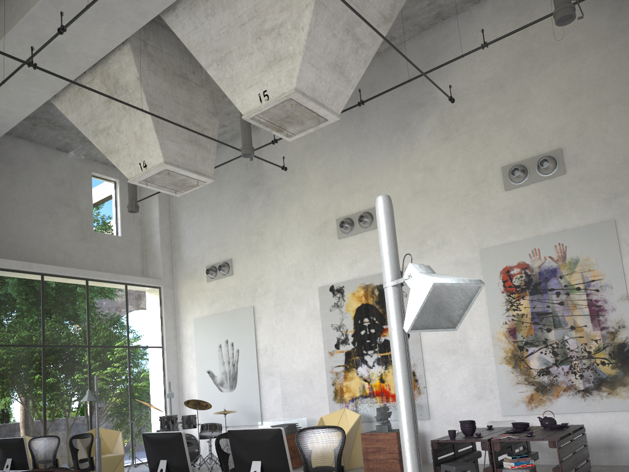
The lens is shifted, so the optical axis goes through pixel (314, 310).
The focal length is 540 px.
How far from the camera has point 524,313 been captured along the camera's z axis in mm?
9397

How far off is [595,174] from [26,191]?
12.9 meters

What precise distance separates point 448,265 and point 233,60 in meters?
5.24

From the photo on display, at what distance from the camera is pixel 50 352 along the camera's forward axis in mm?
30556

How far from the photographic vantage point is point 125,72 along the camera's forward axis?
9.66 m

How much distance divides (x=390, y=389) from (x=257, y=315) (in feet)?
14.7

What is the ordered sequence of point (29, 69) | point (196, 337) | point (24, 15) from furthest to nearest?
point (196, 337) → point (29, 69) → point (24, 15)

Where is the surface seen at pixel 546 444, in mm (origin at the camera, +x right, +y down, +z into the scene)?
(3899, 2234, 9073)

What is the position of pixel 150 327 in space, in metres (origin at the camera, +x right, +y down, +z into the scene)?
(-10.81, 1.07, 35.63)

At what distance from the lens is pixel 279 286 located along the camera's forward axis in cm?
1291

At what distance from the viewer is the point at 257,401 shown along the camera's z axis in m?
13.7

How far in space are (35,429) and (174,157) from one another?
2203cm

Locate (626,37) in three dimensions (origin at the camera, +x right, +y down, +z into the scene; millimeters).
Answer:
(5042, -4428, 8726)

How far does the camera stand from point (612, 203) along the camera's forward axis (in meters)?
8.70

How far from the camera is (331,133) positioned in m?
12.2

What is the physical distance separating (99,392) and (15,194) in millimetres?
19921

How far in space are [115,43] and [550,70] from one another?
759cm

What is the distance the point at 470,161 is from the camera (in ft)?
33.4

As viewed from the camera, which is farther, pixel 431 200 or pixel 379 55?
pixel 379 55

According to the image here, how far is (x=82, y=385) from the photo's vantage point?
2972 cm

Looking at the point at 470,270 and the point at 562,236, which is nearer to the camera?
the point at 562,236

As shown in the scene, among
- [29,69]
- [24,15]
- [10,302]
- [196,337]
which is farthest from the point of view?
[10,302]

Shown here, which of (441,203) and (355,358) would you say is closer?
(441,203)
